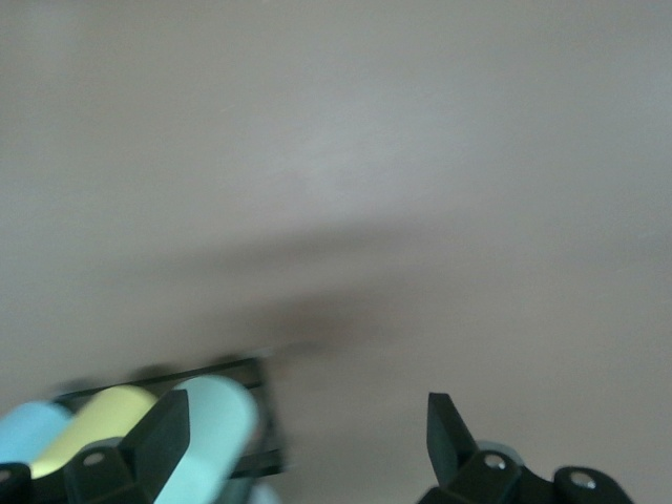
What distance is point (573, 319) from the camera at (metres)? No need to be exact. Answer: 0.43
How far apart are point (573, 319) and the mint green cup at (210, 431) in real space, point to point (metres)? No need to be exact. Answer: 0.38
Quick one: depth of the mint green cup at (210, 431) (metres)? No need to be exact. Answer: 0.31
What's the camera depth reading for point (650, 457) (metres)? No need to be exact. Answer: 0.46
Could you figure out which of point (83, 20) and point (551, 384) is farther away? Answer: point (551, 384)
